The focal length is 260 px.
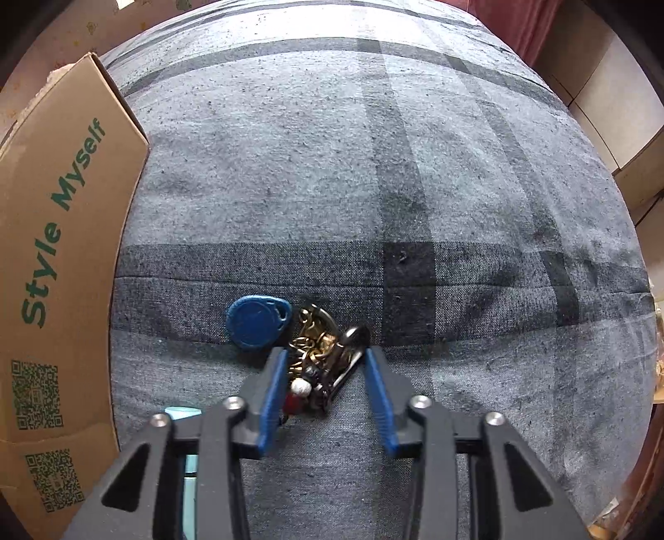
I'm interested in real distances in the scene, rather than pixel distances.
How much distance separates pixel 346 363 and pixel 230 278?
71mm

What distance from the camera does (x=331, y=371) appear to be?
11.2cm

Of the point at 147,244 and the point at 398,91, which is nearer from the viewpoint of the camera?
the point at 147,244

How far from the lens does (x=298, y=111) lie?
0.156 m

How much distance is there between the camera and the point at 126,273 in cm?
12.2

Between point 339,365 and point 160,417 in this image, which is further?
point 339,365

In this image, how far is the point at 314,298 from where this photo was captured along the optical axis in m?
0.121

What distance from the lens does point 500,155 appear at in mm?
147

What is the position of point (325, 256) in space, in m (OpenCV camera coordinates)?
(-0.001, -0.015, 0.126)

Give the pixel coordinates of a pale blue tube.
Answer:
(189, 465)

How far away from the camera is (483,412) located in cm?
10.1

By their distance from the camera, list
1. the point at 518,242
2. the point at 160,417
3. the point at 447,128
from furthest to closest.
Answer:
the point at 447,128 > the point at 518,242 > the point at 160,417

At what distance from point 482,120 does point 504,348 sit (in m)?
0.193

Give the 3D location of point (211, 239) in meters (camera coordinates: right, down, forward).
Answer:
(-0.064, -0.027, 0.129)

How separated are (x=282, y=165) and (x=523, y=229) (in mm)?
162

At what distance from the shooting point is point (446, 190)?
135mm

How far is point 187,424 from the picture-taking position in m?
0.066

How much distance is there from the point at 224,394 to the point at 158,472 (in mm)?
68
